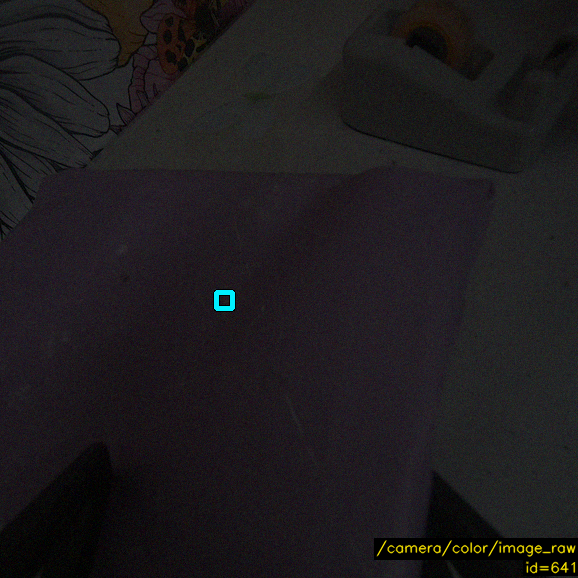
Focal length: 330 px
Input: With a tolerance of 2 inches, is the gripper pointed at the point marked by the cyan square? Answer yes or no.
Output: Yes.
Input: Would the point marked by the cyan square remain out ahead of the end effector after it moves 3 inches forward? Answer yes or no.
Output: No.
